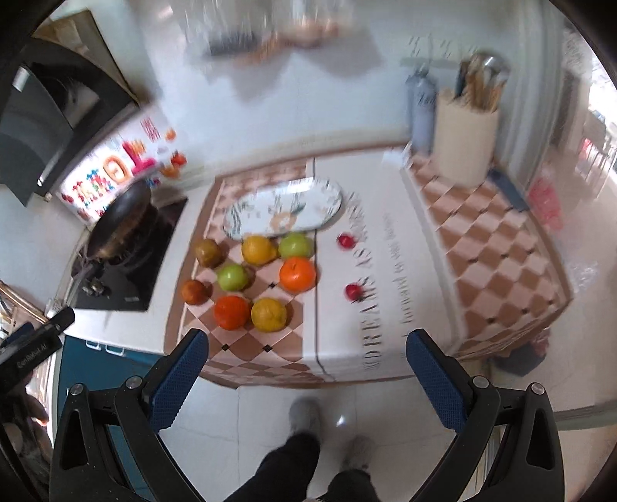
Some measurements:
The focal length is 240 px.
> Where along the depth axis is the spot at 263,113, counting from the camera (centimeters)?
Its depth is about 55.8 cm.
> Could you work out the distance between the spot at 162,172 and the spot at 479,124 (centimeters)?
Approximately 94.4 cm.
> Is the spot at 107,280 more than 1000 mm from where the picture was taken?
no
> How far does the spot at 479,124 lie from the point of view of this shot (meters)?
Around 0.322 m.
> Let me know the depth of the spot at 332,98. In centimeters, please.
Roughly 52.1 cm from the viewpoint.
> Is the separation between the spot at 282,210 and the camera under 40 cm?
no
